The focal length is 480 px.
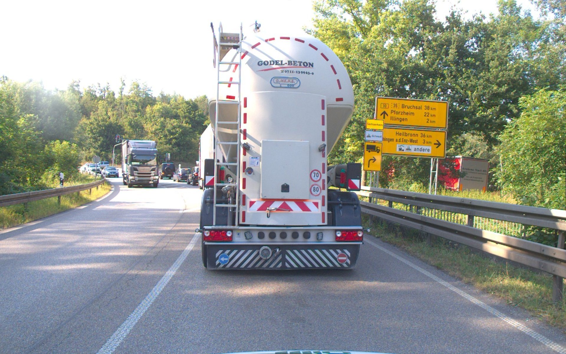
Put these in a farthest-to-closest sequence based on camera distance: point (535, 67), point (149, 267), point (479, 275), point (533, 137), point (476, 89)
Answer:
1. point (535, 67)
2. point (476, 89)
3. point (533, 137)
4. point (149, 267)
5. point (479, 275)

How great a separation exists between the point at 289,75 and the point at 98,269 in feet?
13.6

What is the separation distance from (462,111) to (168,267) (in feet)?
64.9

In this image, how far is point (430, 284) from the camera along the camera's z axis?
6.89 metres

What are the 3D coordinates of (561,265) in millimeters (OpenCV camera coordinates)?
(3196, 1017, 5556)

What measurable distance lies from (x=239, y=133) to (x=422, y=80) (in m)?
18.6

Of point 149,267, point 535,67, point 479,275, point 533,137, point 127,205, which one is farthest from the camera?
point 535,67

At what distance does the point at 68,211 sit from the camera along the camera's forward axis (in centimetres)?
1841

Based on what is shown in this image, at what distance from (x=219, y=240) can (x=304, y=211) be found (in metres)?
1.32

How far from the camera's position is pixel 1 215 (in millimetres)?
13821

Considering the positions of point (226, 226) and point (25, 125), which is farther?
point (25, 125)

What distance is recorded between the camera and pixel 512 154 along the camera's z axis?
15.3 metres

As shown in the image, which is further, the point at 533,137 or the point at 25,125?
the point at 25,125

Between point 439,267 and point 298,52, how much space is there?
13.5ft

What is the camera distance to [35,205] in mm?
18064

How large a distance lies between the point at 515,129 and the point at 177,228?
1127cm

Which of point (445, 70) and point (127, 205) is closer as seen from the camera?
point (127, 205)

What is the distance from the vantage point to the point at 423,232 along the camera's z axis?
1060 cm

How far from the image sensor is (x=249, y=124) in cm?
737

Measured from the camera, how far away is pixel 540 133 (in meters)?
14.5

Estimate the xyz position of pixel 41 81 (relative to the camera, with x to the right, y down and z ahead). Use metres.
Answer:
(-24.32, -8.73, 47.06)

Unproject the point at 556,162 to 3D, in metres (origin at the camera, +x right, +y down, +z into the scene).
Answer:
(8.01, -0.33, 14.20)

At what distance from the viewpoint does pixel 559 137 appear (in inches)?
570
